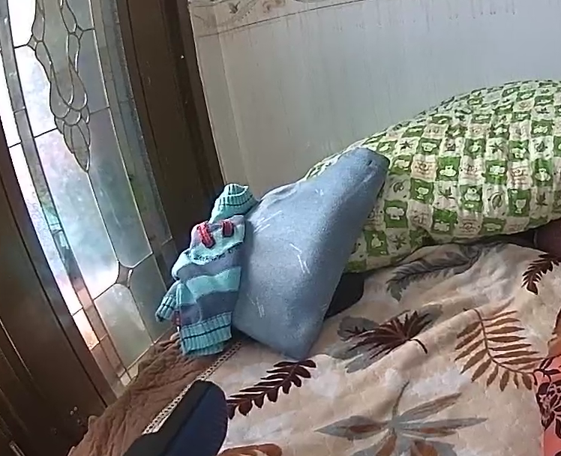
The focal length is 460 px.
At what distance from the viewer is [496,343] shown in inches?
21.22

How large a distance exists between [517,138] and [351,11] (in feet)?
1.90

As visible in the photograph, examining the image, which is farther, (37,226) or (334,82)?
(334,82)

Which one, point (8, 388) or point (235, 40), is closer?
point (8, 388)

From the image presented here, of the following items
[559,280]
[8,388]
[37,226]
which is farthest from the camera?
[37,226]

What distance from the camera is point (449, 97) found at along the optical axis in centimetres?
100.0

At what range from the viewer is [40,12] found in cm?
81.0

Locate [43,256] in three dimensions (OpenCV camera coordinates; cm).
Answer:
(-49.7, 4.7, 86.2)

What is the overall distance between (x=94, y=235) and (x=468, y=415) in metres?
0.85

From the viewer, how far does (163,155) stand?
1.16 metres

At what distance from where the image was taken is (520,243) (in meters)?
0.70

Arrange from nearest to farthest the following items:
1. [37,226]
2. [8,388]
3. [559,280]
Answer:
[559,280]
[8,388]
[37,226]

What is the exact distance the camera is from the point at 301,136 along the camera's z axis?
1.25 metres

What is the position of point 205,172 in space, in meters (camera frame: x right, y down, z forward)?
(-0.217, -0.157, 1.295)

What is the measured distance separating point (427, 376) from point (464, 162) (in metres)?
0.35

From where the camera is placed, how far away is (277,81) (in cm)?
122.2

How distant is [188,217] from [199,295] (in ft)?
2.10

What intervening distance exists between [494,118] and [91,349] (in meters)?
0.96

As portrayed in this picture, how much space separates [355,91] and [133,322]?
2.595 ft

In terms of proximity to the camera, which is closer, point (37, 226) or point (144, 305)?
point (37, 226)

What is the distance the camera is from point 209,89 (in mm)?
1255

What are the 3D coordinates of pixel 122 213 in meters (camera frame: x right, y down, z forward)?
(-0.382, -0.039, 1.064)

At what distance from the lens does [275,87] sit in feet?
4.03
